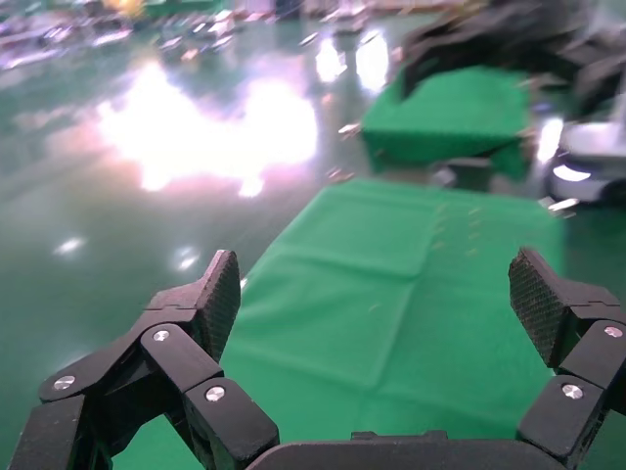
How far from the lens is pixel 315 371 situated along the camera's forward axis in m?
0.650

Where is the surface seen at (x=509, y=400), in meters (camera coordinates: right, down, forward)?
(0.288, 0.244, 0.598)

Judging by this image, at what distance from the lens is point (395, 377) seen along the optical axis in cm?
63.9

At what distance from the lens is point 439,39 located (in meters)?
0.266

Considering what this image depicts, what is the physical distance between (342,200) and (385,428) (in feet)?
1.983

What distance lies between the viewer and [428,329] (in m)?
0.718

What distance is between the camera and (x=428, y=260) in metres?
0.870

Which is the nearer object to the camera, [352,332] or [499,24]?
[499,24]

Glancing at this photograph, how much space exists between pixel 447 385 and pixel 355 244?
376mm

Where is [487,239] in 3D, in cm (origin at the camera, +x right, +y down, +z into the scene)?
(39.2, 1.0, 92.6)

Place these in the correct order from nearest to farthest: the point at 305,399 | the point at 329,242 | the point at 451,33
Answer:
the point at 451,33 < the point at 305,399 < the point at 329,242

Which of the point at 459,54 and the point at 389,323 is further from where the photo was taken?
the point at 389,323

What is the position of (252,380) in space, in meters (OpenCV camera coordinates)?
(-0.088, 0.215, 0.636)

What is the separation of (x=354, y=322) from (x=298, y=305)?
0.107 m

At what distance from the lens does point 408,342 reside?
2.277ft

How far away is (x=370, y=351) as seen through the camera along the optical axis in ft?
2.232

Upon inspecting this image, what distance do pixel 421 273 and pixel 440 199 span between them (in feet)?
0.989

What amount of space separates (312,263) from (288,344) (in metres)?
0.212

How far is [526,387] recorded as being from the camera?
619mm

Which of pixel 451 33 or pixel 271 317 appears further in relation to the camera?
pixel 271 317

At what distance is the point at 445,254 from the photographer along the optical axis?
2.905ft

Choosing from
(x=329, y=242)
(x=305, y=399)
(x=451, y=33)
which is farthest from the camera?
(x=329, y=242)

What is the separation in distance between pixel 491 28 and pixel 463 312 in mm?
572
